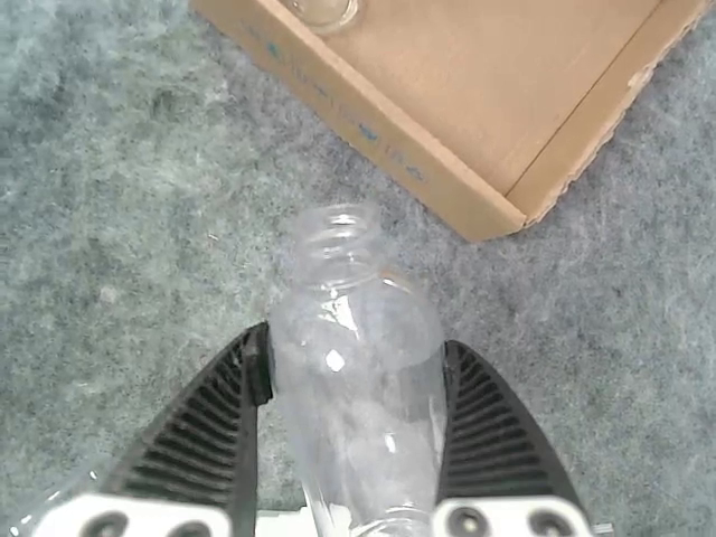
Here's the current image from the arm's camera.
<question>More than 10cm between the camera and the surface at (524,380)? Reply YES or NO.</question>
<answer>YES.</answer>
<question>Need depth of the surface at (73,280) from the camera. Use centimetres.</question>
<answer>About 20.1cm.</answer>
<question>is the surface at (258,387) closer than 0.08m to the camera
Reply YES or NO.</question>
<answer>NO.</answer>
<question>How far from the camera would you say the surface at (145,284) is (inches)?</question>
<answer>It's about 8.0in away.</answer>
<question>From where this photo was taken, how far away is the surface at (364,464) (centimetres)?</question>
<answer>Around 13.1cm.</answer>
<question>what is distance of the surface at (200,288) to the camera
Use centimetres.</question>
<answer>Roughly 20.6cm from the viewpoint.</answer>
